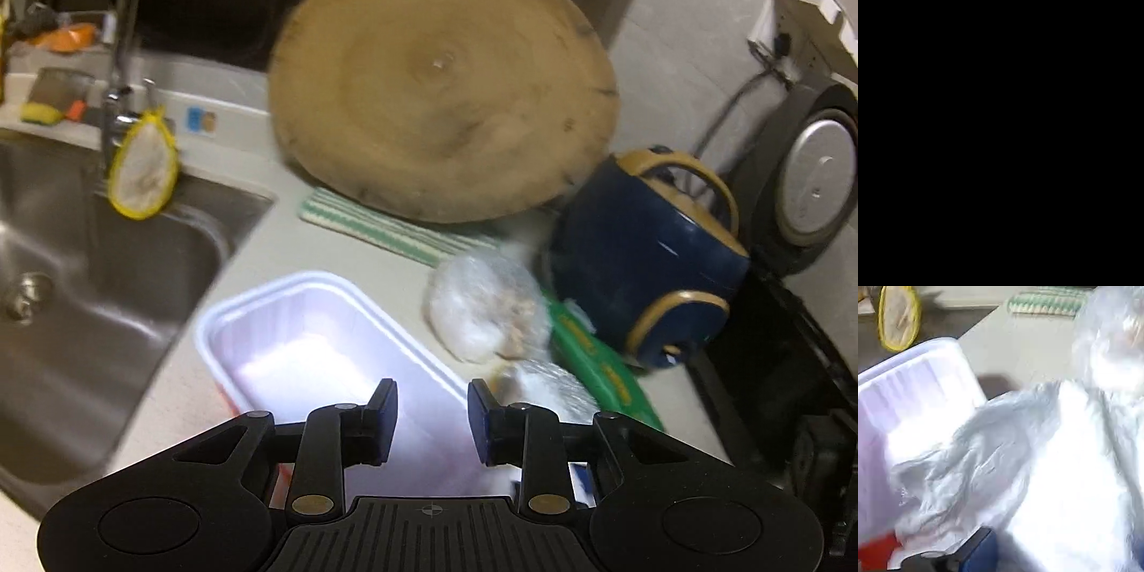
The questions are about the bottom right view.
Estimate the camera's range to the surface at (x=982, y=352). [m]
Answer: About 0.383 metres.
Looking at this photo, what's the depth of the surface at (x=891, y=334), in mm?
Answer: About 559 millimetres from the camera.
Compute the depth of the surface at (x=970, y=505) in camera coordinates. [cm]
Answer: Roughly 15.0 centimetres from the viewpoint.
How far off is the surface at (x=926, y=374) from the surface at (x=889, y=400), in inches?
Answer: Around 1.5 inches.
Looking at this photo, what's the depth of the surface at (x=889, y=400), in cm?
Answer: 31.3 centimetres, roughly.
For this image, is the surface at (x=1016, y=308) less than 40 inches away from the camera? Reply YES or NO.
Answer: YES.
